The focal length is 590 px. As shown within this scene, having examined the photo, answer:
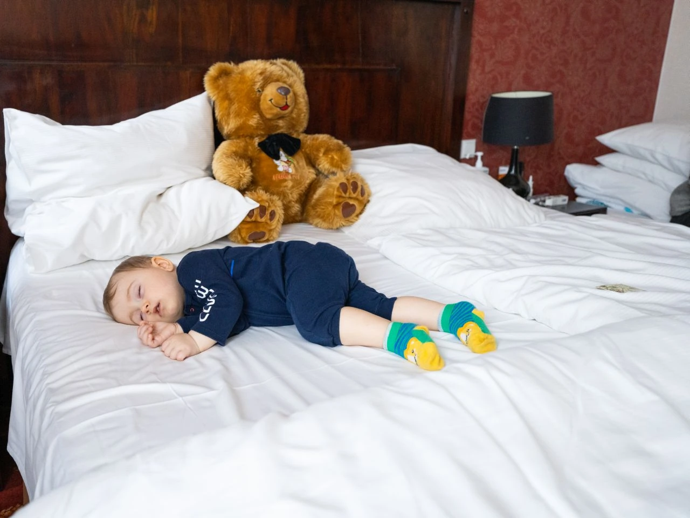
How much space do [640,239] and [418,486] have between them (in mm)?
1520

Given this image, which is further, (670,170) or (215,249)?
(670,170)

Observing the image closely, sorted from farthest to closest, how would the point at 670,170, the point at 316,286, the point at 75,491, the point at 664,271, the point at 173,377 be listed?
the point at 670,170
the point at 664,271
the point at 316,286
the point at 173,377
the point at 75,491

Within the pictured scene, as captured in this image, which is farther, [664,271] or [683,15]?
[683,15]

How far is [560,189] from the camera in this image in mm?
3309

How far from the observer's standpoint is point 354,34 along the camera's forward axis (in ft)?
7.66

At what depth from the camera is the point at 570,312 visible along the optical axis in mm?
1331

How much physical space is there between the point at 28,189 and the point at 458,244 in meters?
1.25

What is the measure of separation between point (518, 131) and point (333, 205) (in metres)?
1.08

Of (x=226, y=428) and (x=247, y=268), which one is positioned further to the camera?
(x=247, y=268)

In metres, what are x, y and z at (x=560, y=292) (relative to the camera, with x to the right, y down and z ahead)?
(0.51, 0.08, 1.40)

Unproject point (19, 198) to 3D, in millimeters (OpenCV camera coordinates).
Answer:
(-933, -174, 1688)

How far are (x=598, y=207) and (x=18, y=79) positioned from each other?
8.05ft

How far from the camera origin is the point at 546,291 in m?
1.41

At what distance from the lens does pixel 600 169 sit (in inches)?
120

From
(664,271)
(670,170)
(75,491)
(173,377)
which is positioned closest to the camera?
(75,491)

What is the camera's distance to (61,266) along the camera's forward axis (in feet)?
5.27

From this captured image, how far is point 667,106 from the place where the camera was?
341 centimetres

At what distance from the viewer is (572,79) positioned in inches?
122

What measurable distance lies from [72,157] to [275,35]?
2.92ft

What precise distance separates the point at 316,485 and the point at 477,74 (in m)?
2.43

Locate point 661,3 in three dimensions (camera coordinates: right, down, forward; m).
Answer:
(1.74, -1.40, 3.24)

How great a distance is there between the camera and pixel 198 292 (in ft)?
4.44
